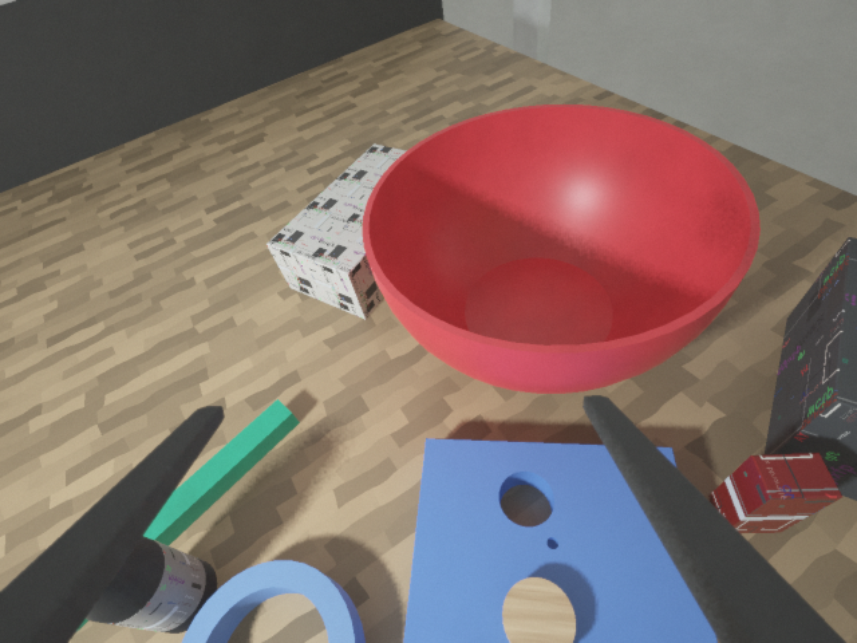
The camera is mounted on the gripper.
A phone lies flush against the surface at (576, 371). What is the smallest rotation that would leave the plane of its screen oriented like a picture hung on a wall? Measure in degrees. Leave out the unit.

5

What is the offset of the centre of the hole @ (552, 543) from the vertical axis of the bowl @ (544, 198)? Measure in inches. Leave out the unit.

7.7

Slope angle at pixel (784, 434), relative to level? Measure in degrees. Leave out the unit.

90

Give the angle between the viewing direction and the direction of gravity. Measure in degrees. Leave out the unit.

39

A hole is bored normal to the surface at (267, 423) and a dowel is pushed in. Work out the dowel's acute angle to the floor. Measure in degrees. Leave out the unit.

89

